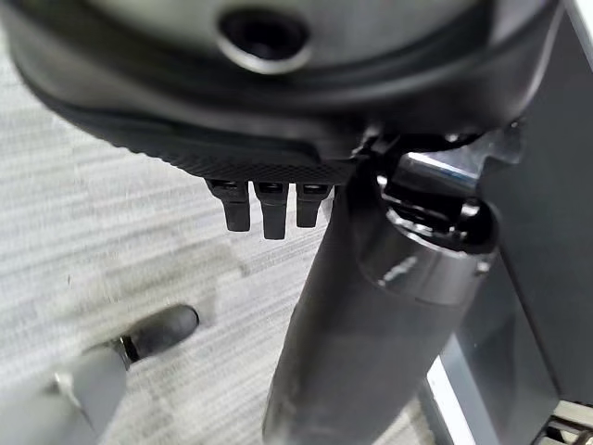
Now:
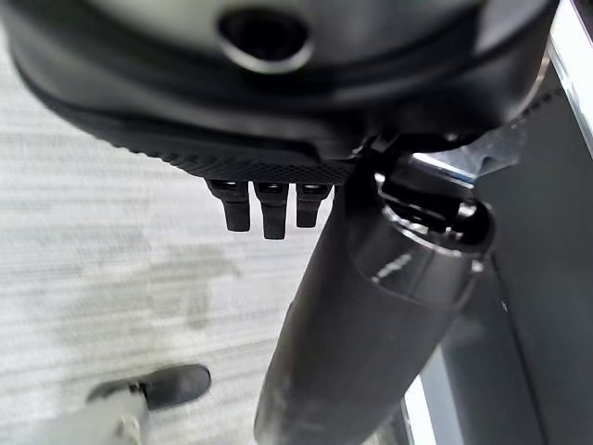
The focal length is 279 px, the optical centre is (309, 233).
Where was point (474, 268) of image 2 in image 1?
on the gripper
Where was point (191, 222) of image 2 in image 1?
hidden
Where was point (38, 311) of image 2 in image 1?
out of view
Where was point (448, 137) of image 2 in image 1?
on the gripper
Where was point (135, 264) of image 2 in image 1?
[61, 150]
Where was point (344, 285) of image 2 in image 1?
on the gripper
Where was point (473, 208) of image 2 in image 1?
on the gripper
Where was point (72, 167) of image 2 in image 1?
out of view
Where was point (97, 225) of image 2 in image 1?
[6, 116]
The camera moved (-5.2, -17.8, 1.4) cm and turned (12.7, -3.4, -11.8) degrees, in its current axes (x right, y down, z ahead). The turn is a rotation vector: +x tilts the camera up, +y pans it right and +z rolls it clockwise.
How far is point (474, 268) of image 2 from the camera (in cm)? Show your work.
Match in image 1: it moves with the camera, so can't triangulate
Depth ≈ 5.9 cm
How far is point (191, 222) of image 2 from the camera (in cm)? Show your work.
Match in image 1: hidden, so can't triangulate
Depth ≈ 60.0 cm
